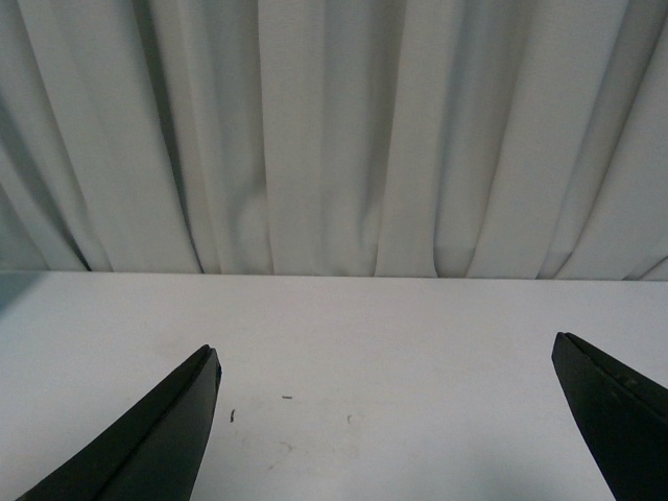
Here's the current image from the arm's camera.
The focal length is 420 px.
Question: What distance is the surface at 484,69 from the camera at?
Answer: ~402 millimeters

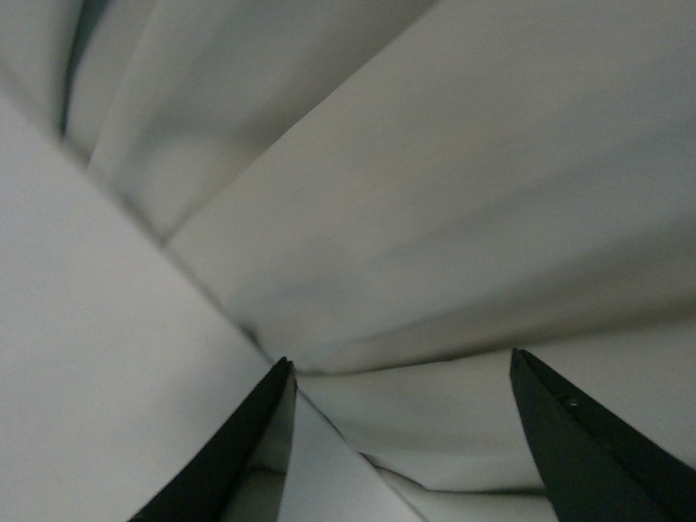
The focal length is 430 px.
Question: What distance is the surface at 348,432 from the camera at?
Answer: ~347 millimeters

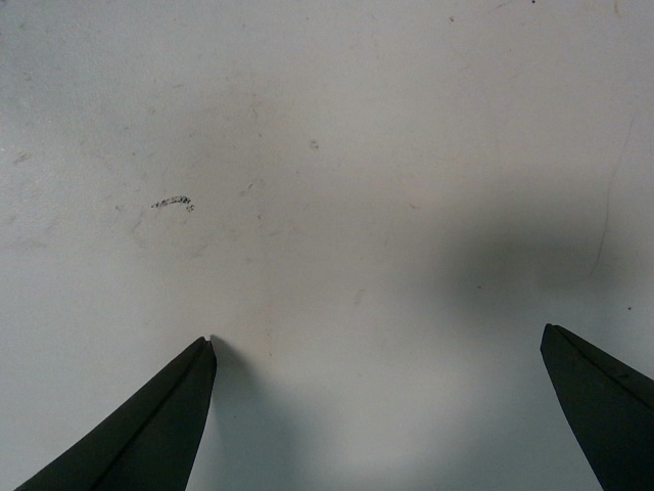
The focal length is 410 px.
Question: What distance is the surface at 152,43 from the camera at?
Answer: ~94 millimeters

